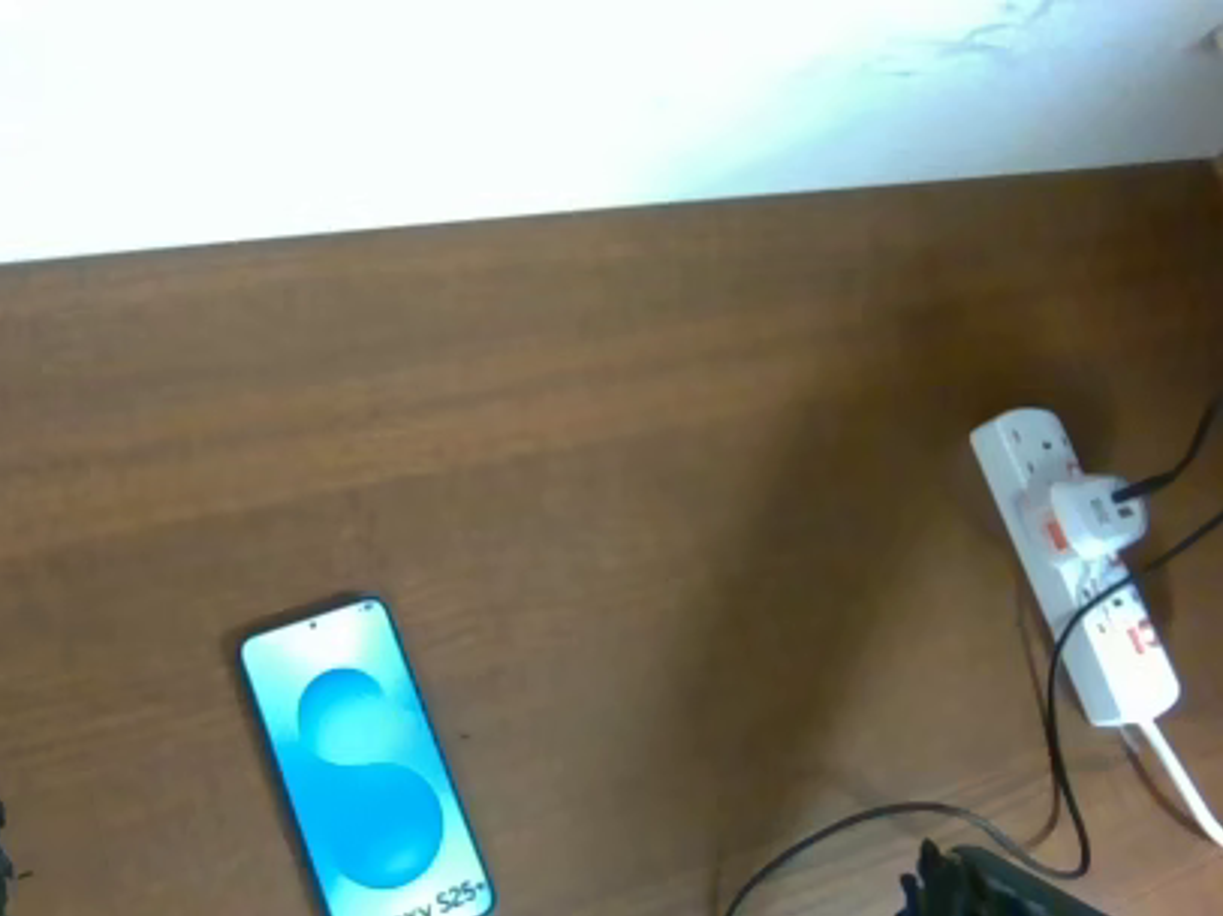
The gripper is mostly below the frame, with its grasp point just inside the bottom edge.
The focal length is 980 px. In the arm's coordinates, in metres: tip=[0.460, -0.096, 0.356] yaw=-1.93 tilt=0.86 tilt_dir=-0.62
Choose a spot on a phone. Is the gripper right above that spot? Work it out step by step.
Phone: at (387, 833)
Where the gripper would land: (223, 910)
Gap right in the picture ≈ 0.068 m
Gap up in the picture ≈ 0.035 m
Picture right, in the arm's axes = (cos(yaw), sin(yaw)) = (cos(-1.93), sin(-1.93)) = (-0.352, -0.936)
Picture up, in the arm's axes = (-sin(yaw), cos(yaw)) = (0.936, -0.352)
Move = gap right · picture right + gap up · picture up = 0.068 · (-0.352, -0.936) + 0.035 · (0.936, -0.352) = (0.009, -0.076) m
New position = tip + move = (0.460, -0.096) + (0.009, -0.076) = (0.469, -0.172) m
Distance to move = √(0.009² + (-0.076)²) = 0.077 m
Lined up (within 0.02 m)? 0.077 ≥ 0.02, so no
